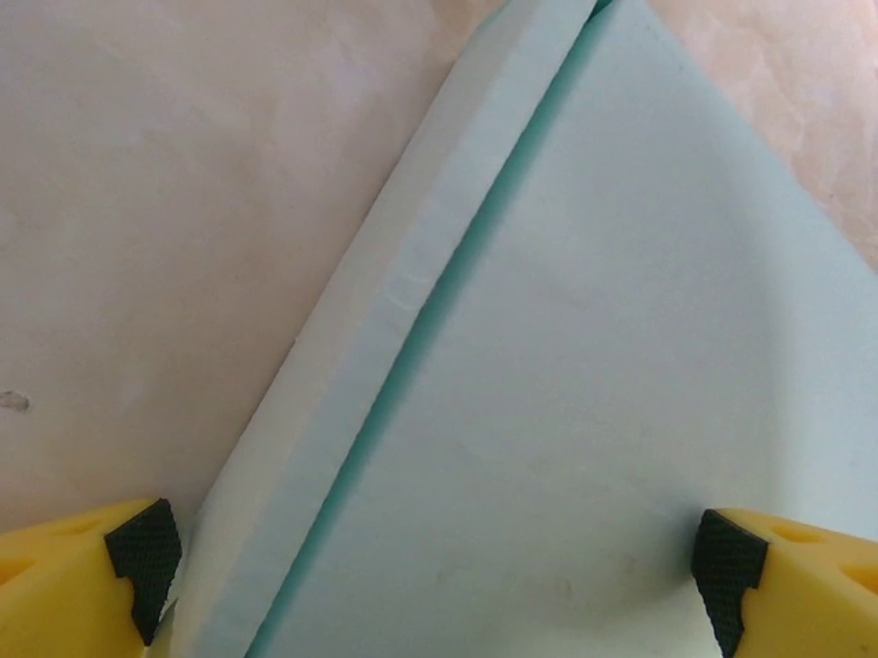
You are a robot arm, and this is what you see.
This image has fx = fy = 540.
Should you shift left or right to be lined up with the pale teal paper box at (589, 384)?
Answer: Right.
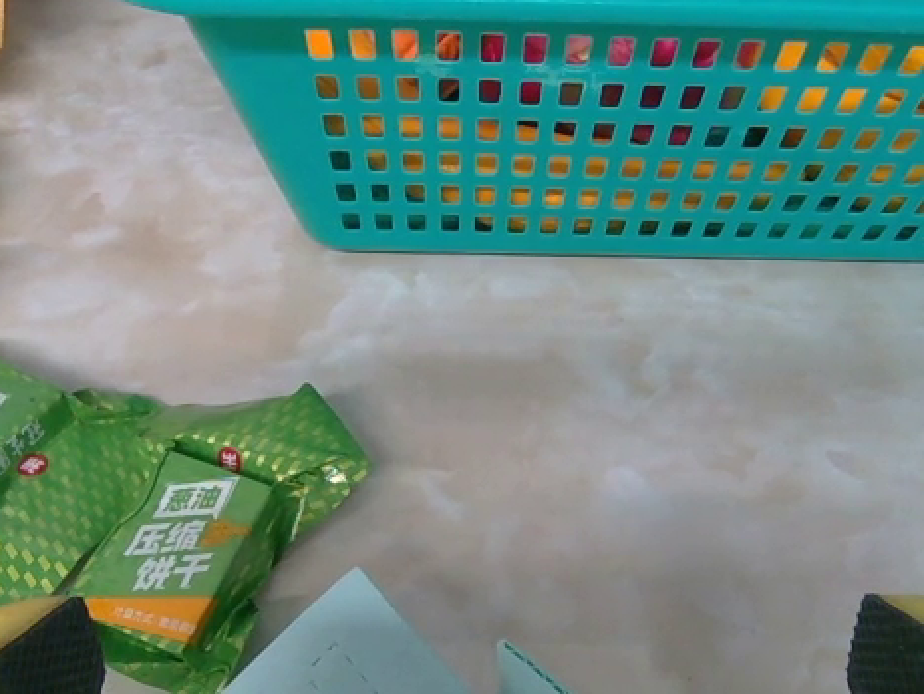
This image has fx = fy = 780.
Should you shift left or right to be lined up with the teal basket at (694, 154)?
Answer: Right.
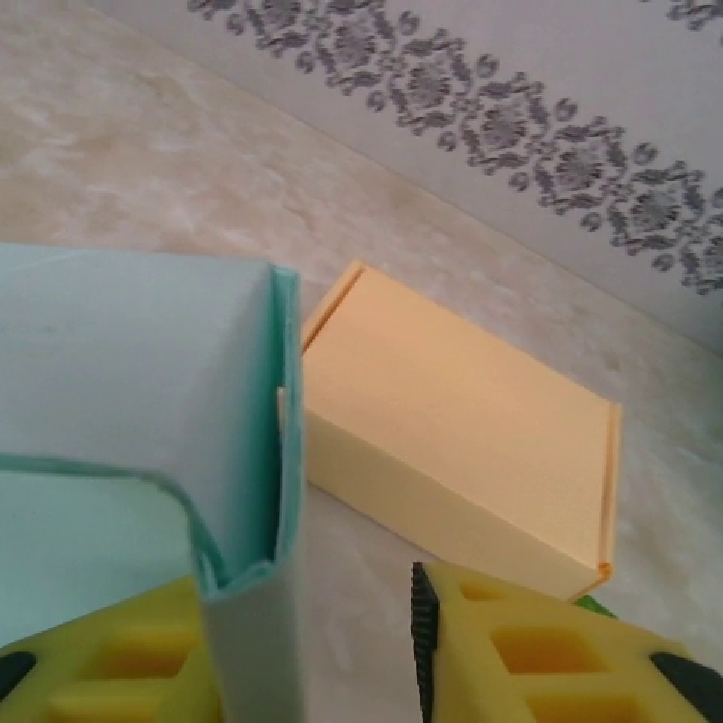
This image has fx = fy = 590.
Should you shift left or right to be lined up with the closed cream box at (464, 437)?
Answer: Right.
